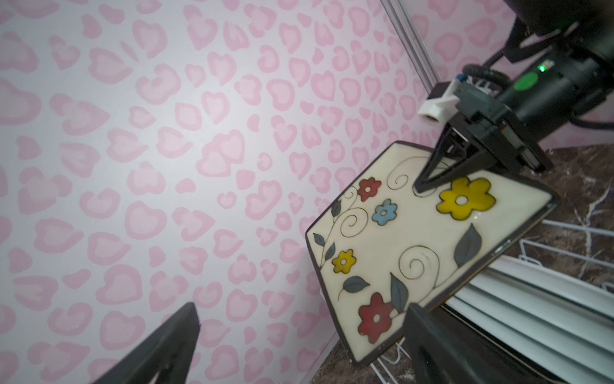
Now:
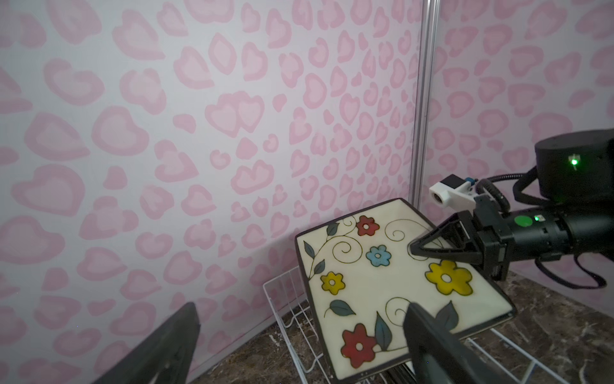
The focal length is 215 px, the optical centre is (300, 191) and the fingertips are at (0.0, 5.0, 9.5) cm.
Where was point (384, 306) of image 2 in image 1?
[397, 264]
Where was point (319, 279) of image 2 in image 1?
[331, 264]
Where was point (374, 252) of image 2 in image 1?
[380, 211]
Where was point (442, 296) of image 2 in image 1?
[460, 223]
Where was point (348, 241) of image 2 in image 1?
[354, 212]
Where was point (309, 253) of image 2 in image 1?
[319, 243]
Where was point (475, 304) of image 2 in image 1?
[501, 213]
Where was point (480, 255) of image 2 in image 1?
[487, 153]
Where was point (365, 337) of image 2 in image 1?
[382, 306]
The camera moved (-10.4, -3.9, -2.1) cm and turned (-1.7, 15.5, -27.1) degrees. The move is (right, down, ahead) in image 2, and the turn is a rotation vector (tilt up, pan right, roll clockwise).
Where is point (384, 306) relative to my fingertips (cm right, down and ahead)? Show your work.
In image 1: (397, 264)
Lens distortion: small
Without the rotation = (397, 264) rotated by (1.7, -15.5, 27.1) degrees = (296, 274)
Disparity in x = 296 − 384 = -88 px
Pixels from centre = 296 − 300 = -4 px
Depth = (focal length × move right − pixels from centre × move ahead) ÷ disparity = (215 × (-10.4) − (-4) × (-2.1)) ÷ (-88) = (-2236 − 8.4) ÷ (-88) = -2244.4 ÷ (-88) = 25.5 cm
Right of the camera ≈ 10.0 cm
Down from the camera ≈ 12.8 cm
Offset = (right, down, depth) − fingertips = (10.0, 12.8, 25.5) − (0.0, 5.0, 9.5) = (10.0, 7.8, 16.0) cm
Between the fingers? no
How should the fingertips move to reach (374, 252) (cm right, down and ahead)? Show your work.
In image 1: (380, 211)
Lens distortion: small
Without the rotation = (380, 211) rotated by (1.7, -15.5, 27.1) degrees = (305, 223)
Disparity in x = 305 − 374 = -69 px
Pixels from centre = 305 − 300 = 5 px
Depth = (focal length × move right − pixels from centre × move ahead) ÷ disparity = (215 × (-10.4) − 5 × (-2.1)) ÷ (-69) = (-2236 − (-10.5)) ÷ (-69) = -2225.5 ÷ (-69) = 32.3 cm
Right of the camera ≈ 11.2 cm
Down from the camera ≈ 8.6 cm
Offset = (right, down, depth) − fingertips = (11.2, 8.6, 32.3) − (0.0, 5.0, 9.5) = (11.2, 3.6, 22.8) cm
Between the fingers? no
